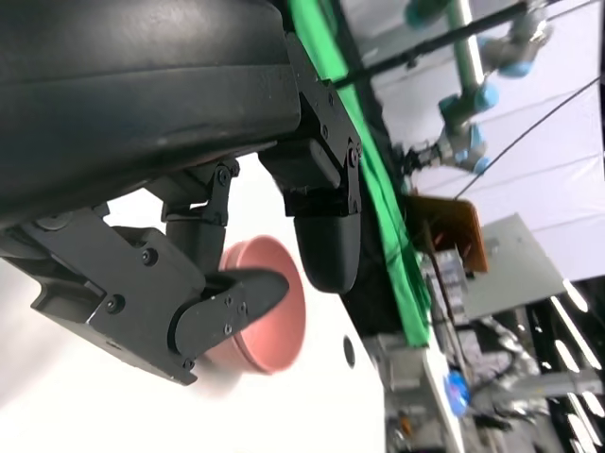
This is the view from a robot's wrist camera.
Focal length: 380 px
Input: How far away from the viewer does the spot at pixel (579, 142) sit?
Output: about 2.197 m
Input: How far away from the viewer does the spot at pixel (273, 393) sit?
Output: about 0.412 m
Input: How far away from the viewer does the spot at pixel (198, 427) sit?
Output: about 0.291 m
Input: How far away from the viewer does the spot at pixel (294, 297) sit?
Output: about 0.374 m
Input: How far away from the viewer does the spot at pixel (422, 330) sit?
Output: about 1.151 m
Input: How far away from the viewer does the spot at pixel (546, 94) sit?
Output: about 2.114 m
